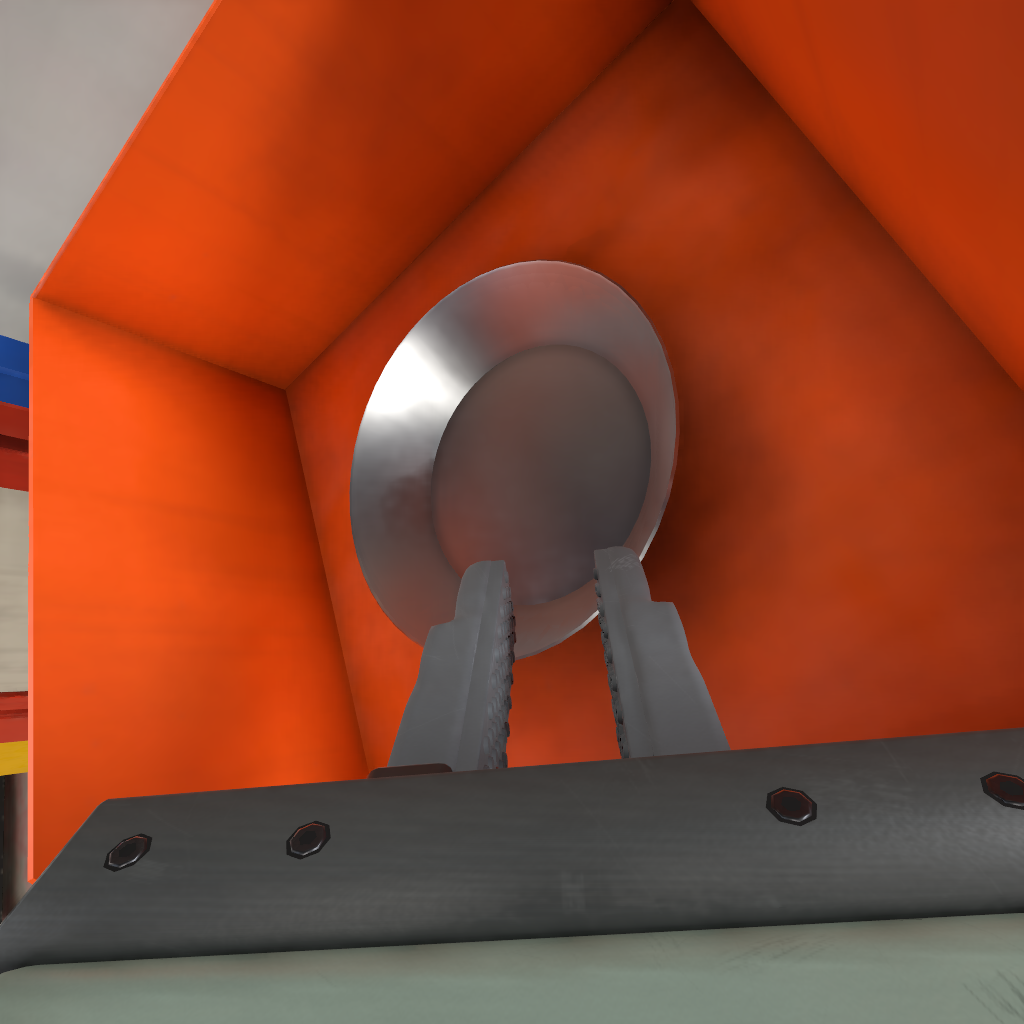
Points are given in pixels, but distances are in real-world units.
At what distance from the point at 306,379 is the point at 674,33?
242 mm

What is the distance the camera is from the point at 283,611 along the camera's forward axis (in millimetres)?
293

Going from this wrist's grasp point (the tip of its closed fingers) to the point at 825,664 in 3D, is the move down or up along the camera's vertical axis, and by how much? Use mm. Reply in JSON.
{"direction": "down", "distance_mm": 24}

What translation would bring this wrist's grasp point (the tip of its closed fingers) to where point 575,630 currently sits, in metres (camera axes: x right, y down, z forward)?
(0.009, 0.017, 0.037)

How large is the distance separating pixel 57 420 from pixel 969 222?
304 millimetres

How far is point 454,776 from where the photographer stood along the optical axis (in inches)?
2.92

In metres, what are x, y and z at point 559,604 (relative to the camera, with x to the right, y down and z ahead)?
(0.017, 0.034, 0.232)

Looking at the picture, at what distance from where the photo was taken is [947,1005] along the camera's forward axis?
0.045 metres

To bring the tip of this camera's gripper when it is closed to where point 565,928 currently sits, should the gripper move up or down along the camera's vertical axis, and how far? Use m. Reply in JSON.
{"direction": "down", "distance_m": 0.017}

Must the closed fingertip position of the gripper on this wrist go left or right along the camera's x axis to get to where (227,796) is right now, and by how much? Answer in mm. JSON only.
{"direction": "left", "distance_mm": 45}

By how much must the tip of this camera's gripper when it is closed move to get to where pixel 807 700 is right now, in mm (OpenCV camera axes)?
(75, 35, 22)

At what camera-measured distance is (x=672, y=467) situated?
0.189 meters

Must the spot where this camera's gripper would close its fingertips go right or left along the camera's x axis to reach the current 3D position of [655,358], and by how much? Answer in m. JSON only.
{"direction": "right", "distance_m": 0.036}

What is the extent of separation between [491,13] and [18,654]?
1.233 meters

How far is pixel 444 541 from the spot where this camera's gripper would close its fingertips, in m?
0.122

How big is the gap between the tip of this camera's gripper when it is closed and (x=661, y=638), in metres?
0.049

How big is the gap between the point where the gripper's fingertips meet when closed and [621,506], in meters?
0.076

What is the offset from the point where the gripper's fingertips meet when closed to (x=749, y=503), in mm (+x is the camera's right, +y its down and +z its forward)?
(66, -22, 42)

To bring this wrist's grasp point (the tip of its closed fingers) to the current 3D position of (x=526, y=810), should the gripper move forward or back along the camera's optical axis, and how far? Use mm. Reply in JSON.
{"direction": "back", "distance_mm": 94}

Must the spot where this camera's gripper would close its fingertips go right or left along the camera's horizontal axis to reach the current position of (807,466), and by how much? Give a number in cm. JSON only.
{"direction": "right", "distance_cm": 8.0}
